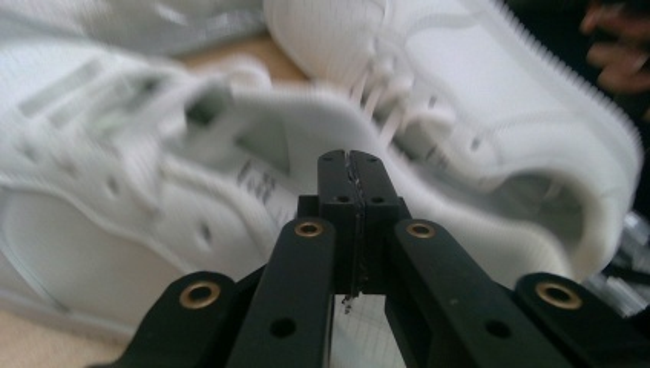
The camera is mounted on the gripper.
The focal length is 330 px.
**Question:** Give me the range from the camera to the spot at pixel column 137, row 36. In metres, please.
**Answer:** 0.228 m

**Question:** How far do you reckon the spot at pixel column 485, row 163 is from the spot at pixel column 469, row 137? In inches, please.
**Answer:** 0.6 in

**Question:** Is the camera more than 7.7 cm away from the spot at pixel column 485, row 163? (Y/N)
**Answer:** Y

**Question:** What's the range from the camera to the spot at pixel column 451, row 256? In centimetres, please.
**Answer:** 6.7 cm

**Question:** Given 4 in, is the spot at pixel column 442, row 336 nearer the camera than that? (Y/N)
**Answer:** Y

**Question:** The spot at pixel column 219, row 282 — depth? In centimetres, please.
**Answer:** 6.4 cm

